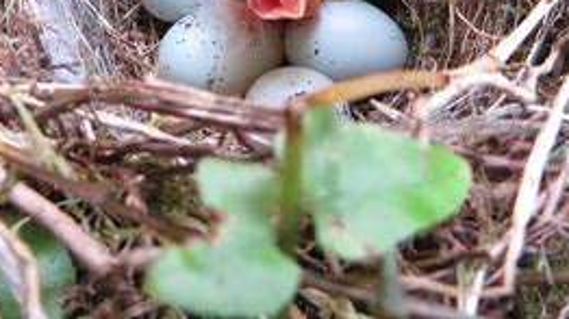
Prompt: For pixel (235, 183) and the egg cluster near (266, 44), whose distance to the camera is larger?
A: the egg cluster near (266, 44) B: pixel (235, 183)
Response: A: the egg cluster near (266, 44)

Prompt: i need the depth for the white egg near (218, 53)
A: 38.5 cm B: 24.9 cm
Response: B: 24.9 cm

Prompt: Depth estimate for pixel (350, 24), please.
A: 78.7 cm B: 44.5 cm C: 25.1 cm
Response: C: 25.1 cm

